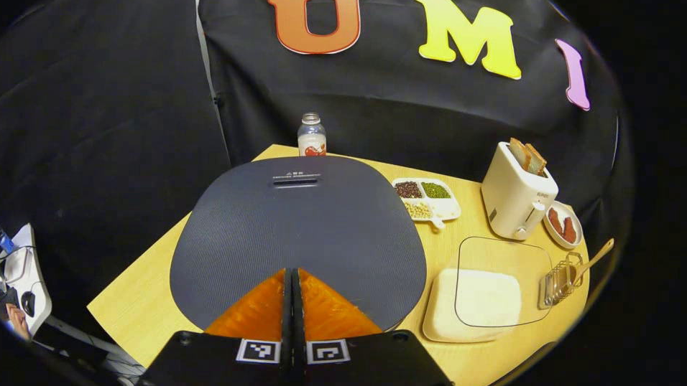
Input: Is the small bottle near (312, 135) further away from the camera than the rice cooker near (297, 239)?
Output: Yes.
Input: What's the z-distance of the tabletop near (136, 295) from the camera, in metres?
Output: 0.214 metres.
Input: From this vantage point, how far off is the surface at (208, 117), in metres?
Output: 0.738 metres.
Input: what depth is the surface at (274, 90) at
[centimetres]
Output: 63.9 centimetres.
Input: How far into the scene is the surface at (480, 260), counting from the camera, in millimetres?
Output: 314 millimetres.
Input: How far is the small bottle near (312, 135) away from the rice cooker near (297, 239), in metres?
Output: 0.293 metres.
